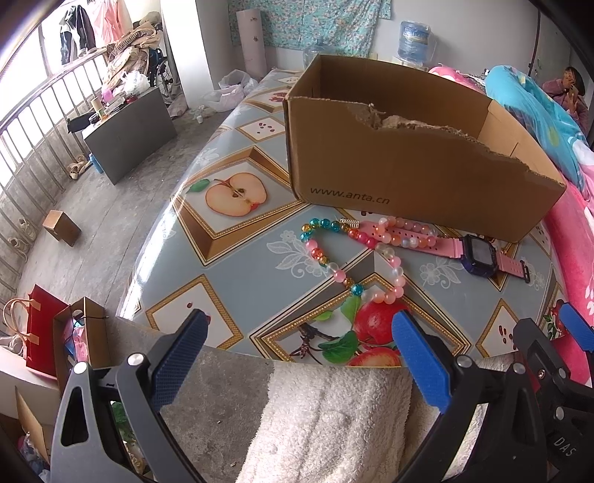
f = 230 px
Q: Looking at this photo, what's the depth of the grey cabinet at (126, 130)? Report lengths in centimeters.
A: Looks like 90.7 centimeters.
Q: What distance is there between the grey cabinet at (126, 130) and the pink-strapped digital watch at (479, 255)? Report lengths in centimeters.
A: approx 155.3 centimeters
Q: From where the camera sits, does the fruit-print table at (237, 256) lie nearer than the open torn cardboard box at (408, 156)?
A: No.
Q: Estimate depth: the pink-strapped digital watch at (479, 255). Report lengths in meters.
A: About 0.171 meters.
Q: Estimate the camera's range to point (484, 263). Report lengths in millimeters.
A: Estimated at 167 millimeters.
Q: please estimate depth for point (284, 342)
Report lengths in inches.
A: The camera is 6.3 inches from point (284, 342).
